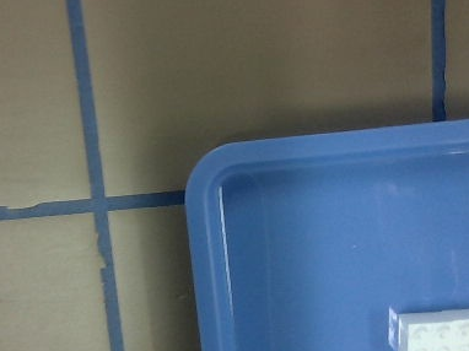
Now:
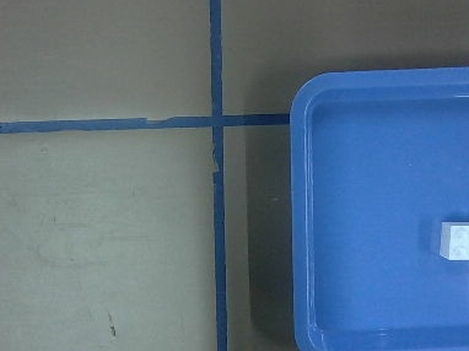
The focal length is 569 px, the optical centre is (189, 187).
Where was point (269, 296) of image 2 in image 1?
out of view
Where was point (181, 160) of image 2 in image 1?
[57, 256]
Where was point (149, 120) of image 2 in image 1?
[10, 209]
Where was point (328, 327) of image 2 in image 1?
out of view
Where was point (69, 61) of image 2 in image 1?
out of view
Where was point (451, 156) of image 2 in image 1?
[406, 232]
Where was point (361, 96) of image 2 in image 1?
[282, 165]
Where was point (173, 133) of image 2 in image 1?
[44, 223]
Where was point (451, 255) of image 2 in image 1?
out of view
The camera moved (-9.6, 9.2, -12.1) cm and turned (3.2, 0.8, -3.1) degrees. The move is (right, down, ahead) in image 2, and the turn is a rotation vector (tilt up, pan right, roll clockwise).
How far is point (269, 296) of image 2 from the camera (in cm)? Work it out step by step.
Match in image 1: out of view, so can't triangulate
Estimated depth ≈ 54.0 cm
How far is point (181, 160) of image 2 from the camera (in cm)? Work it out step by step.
Match in image 1: (57, 256)
Lens distortion: small
Without the rotation = (57, 256) rotated by (-3.2, -0.8, 3.1) degrees = (43, 281)
Parallax in x = 43 − 181 = -138 px
Pixels from centre = 43 − 189 = -146 px
Depth = (focal length × move right − pixels from centre × move ahead) / parallax = (569 × (-9.6) − (-146) × (-12.1)) / (-138) = (-5462.4 − 1766.6) / (-138) = -7229 / (-138) = 52.4 cm
